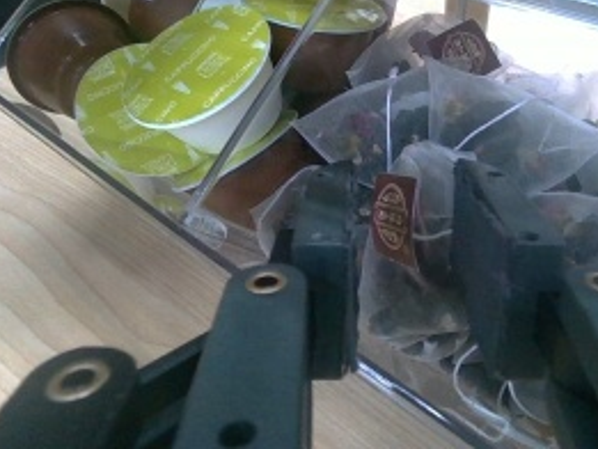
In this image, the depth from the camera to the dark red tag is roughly 0.098 m.
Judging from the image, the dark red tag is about 0.017 m long.
